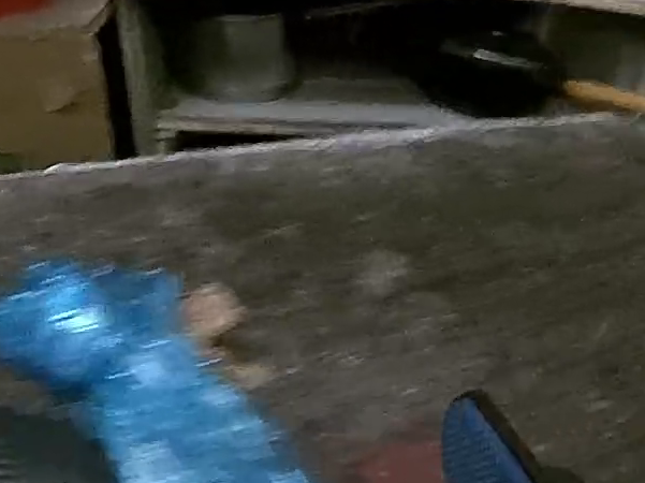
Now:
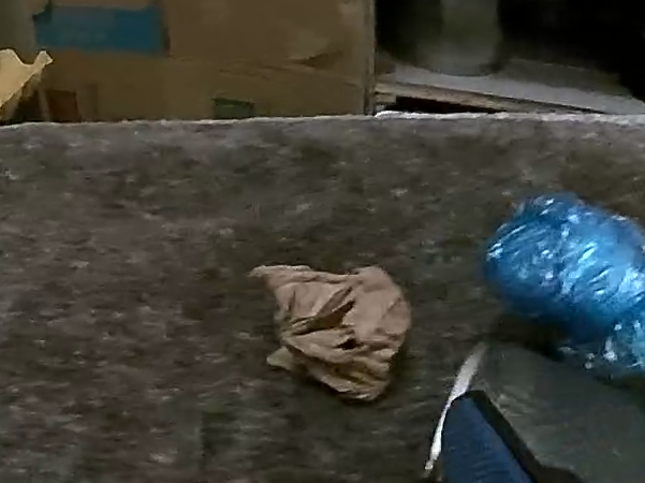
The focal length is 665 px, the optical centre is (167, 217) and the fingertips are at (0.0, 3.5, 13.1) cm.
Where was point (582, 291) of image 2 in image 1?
[44, 355]
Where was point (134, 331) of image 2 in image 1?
out of view
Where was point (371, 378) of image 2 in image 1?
out of view
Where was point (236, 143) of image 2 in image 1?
out of view
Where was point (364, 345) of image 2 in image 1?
out of view
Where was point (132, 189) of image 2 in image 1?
out of view
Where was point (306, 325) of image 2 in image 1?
out of view
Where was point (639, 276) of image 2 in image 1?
[113, 340]
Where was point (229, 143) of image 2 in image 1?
out of view
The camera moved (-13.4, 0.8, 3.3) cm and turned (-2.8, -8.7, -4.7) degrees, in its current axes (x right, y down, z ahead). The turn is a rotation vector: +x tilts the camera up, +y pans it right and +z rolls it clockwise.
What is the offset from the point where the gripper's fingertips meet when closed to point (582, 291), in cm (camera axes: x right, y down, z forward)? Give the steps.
Match in image 1: (44, 355)
Lens distortion: too large to triangulate
Estimated depth ≈ 17.0 cm
Right of the camera ≈ 12.4 cm
Down from the camera ≈ 2.2 cm
From the fingertips = (right, down, depth) − fingertips = (12.4, 2.2, 17.0) − (0.0, 3.5, 13.1) = (12.4, -1.3, 3.9) cm
Is that point where the fingertips would close? no
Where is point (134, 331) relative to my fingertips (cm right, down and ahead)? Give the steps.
Match in image 1: out of view, so can't triangulate
Estimated depth ≈ 25.8 cm
Right of the camera = (x − centre x) × depth / focal length = (134 − 167) × 25.8 / 665 = -1.3 cm
Down from the camera = (y − centre y) × depth / focal length = (331 − 217) × 25.8 / 665 = 4.4 cm
From the fingertips = (right, down, depth) − fingertips = (-1.3, 4.4, 25.8) − (0.0, 3.5, 13.1) = (-1.3, 0.9, 12.7) cm
Is that point where the fingertips would close? no
